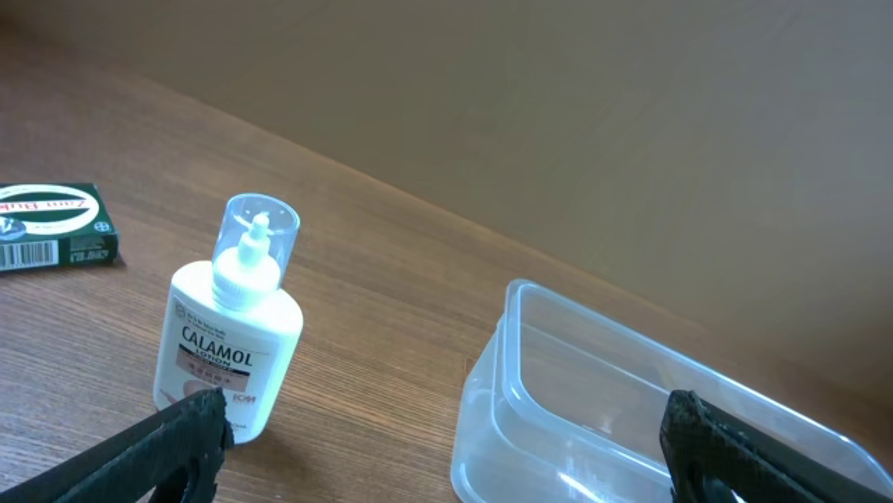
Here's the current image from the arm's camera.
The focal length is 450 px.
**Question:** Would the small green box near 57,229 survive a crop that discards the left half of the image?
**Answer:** No.

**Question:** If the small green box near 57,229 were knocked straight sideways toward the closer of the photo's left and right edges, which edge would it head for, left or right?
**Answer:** Left.

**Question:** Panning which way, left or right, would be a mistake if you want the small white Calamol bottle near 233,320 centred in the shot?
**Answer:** Right.

